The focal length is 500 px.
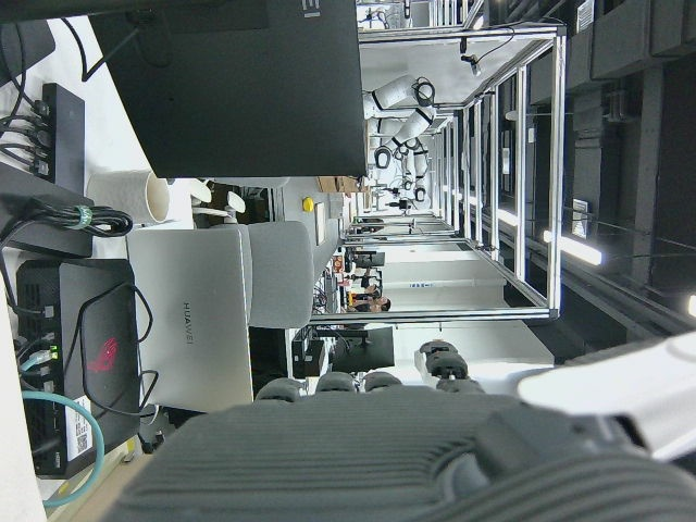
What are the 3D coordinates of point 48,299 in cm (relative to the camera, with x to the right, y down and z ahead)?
(-37.5, 4.3, 62.6)

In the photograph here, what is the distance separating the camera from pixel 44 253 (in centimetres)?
65.2

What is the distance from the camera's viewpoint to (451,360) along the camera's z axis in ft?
0.579

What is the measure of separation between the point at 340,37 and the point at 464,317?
1.622 meters

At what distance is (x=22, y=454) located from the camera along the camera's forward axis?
0.490 metres

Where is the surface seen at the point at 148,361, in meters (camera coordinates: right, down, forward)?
(-0.338, 0.163, 0.847)

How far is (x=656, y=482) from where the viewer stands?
6.6 centimetres

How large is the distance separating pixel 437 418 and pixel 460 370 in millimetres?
70

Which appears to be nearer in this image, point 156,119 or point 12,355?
point 12,355

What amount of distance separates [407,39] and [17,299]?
63.39 inches

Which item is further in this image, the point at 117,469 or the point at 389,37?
the point at 389,37

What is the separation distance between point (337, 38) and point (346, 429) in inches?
22.79

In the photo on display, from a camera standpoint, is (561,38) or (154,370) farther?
(561,38)

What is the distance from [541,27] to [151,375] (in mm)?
1726

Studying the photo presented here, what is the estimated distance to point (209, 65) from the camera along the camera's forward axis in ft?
2.061

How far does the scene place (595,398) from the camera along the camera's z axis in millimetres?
136

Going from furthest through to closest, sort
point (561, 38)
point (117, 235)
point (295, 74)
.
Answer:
point (561, 38)
point (117, 235)
point (295, 74)

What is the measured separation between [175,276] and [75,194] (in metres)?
0.211

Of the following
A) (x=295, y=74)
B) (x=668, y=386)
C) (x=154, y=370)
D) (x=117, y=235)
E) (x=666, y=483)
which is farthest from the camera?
(x=154, y=370)

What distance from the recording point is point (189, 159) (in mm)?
719

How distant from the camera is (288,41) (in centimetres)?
59.8

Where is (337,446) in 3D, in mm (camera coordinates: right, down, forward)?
(-2, 33, 92)

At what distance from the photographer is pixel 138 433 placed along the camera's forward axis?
831mm
